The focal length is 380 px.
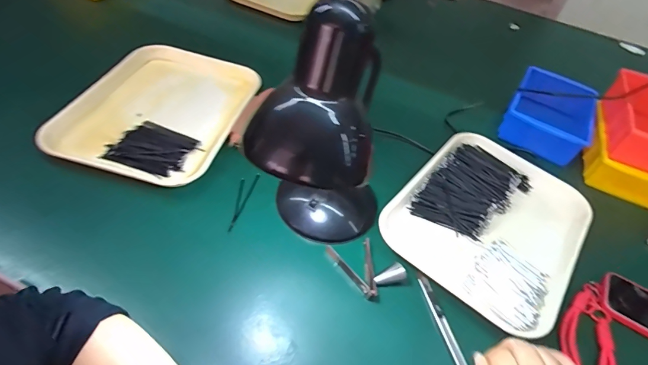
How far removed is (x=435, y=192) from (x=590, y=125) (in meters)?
0.325

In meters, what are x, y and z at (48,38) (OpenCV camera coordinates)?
(-0.649, -0.339, 0.887)

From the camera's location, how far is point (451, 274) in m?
0.465

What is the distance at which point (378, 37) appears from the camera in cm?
110.8

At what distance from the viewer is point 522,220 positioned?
1.787 ft

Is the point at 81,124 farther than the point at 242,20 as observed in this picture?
No

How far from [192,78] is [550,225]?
0.611 m

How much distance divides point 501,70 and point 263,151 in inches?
43.30

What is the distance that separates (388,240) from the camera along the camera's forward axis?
0.483 m

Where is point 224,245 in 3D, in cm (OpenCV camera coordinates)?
(-14.9, 9.4, 56.4)

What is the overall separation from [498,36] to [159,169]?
3.420 ft

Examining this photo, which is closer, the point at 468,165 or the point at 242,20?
the point at 468,165

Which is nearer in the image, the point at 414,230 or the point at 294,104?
the point at 294,104

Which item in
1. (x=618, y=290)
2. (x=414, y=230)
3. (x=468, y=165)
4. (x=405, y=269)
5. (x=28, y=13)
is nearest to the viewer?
(x=405, y=269)

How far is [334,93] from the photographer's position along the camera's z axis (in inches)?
11.04

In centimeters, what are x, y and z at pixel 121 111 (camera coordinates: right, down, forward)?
(-30.9, -10.8, 57.7)

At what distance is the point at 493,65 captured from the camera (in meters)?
1.166

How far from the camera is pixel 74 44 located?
91.4cm

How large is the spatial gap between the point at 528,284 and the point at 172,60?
2.166 feet

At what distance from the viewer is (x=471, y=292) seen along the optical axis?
446mm

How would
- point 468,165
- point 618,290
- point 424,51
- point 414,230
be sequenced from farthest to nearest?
point 424,51
point 618,290
point 468,165
point 414,230

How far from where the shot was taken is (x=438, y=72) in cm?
119.0

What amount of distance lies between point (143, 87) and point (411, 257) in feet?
1.623
